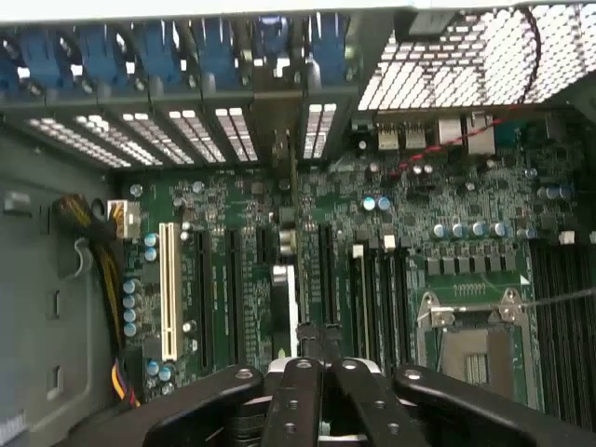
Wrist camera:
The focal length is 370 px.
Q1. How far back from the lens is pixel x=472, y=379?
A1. 9.4 inches.

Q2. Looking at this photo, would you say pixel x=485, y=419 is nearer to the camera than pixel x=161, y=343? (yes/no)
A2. Yes.

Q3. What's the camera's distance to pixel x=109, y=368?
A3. 9.1 inches.

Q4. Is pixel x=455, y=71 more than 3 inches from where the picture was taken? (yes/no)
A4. Yes.

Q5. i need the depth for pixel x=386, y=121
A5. 9.1 inches.

